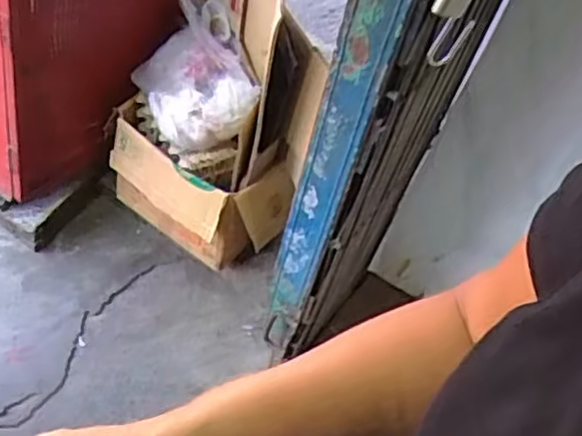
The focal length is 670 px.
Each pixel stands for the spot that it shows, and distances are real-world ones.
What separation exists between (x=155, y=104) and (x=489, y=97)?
2.234 feet

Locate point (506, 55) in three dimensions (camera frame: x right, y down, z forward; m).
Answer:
(0.361, -0.281, 1.239)

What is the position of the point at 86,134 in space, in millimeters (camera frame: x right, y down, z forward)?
(-496, -203, 1571)

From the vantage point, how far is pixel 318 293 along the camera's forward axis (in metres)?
1.356

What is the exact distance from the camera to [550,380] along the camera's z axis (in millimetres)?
269

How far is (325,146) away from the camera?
112.4cm

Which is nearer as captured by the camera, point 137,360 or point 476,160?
point 476,160

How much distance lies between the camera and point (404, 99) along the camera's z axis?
3.169ft

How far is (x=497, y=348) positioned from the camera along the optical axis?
0.299 meters

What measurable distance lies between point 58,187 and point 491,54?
39.74 inches

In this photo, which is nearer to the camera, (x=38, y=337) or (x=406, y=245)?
(x=38, y=337)

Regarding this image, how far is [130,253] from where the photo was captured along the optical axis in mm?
1715

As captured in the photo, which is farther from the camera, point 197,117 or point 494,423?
point 197,117

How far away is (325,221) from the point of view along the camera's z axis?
121.7 centimetres

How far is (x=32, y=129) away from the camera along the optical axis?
4.705 ft

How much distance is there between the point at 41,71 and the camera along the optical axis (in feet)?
4.401

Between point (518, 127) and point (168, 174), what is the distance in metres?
0.695

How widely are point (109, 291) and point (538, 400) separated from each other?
1471 millimetres

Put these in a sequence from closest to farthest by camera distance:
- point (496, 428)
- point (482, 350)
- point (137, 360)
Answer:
1. point (496, 428)
2. point (482, 350)
3. point (137, 360)

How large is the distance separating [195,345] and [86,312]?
274 millimetres

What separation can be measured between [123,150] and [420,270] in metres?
0.760

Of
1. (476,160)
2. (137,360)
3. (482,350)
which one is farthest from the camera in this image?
(137,360)

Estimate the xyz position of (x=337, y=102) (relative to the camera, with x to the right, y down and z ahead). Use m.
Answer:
(0.066, -0.177, 1.052)
